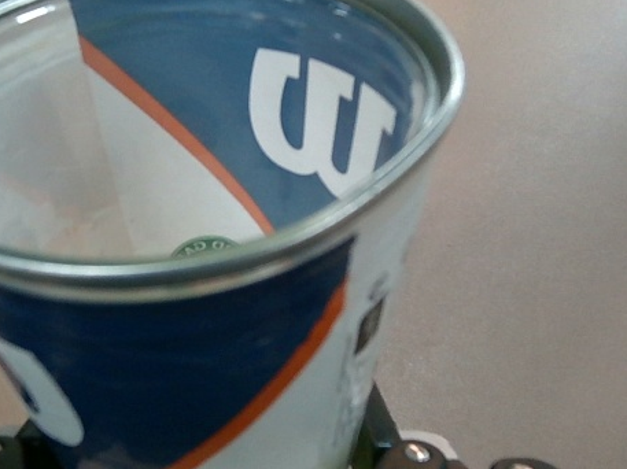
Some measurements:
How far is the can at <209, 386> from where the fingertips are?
0.094 m
